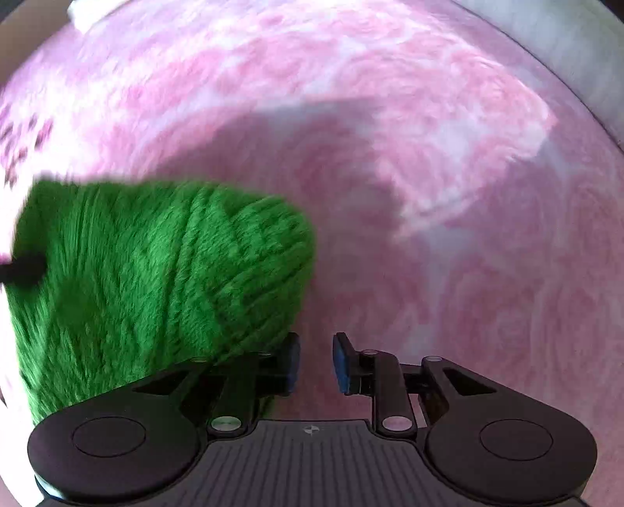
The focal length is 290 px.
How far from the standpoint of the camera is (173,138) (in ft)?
0.728

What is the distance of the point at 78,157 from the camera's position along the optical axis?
223 mm

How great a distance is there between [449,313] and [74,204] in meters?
0.240

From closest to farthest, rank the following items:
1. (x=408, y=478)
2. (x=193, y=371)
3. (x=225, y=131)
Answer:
(x=408, y=478) < (x=193, y=371) < (x=225, y=131)

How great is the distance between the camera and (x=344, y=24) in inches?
9.97

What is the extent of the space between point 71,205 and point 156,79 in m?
0.233

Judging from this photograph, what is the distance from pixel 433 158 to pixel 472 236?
0.228ft

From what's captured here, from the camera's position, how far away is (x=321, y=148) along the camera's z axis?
0.210 metres

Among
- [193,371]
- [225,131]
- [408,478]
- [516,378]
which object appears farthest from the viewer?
[225,131]

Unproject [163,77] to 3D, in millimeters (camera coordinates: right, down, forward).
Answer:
(-173, -225, 248)

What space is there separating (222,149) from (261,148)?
34mm

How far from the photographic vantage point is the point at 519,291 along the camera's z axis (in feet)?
0.583

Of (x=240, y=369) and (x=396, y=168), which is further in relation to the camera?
(x=396, y=168)

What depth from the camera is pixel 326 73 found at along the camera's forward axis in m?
0.231

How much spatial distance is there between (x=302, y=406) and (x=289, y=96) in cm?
24.8

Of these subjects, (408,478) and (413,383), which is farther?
(413,383)

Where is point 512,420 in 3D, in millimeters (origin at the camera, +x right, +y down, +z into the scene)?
(45, 33, 47)

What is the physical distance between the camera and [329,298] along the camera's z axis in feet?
0.604

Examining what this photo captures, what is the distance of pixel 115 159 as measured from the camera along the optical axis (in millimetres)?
219

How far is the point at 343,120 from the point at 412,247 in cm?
11.9

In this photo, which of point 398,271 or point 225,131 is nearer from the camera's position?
point 398,271

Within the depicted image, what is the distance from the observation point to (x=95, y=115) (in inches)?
9.34

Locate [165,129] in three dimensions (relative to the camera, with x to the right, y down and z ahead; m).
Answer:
(-0.140, -0.134, 0.225)
